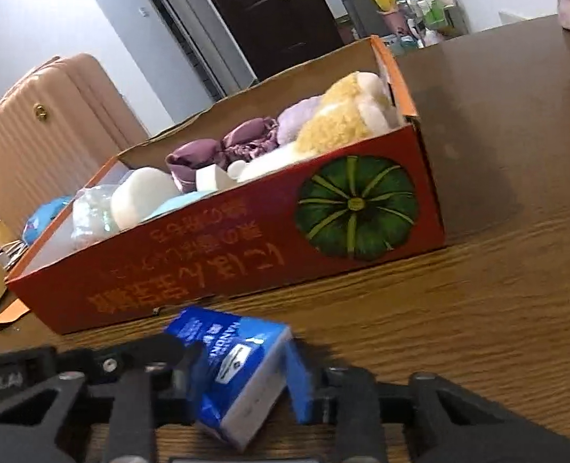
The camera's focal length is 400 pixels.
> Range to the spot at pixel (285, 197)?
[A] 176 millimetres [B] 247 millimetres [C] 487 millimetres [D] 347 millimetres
[A]
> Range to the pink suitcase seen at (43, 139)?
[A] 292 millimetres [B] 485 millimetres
[B]
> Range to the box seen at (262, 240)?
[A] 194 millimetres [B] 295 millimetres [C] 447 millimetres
[A]
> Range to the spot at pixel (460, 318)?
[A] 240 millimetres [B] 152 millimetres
[B]
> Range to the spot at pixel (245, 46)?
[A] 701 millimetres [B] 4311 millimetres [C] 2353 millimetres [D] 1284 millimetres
[B]
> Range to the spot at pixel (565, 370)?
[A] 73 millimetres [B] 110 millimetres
[B]
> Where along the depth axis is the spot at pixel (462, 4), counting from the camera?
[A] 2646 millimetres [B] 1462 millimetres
[B]
